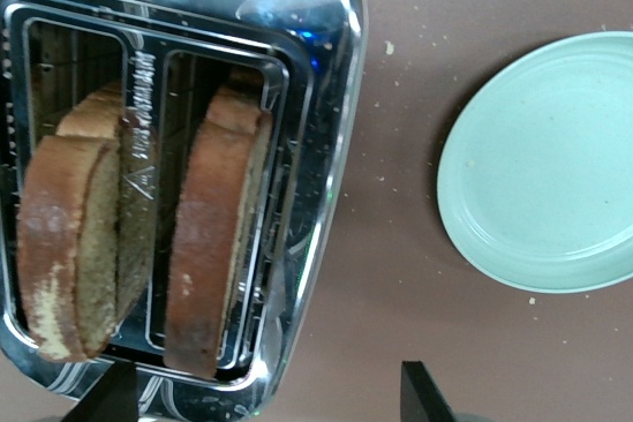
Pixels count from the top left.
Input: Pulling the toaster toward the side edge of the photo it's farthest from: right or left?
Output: right
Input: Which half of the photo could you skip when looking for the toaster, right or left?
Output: right
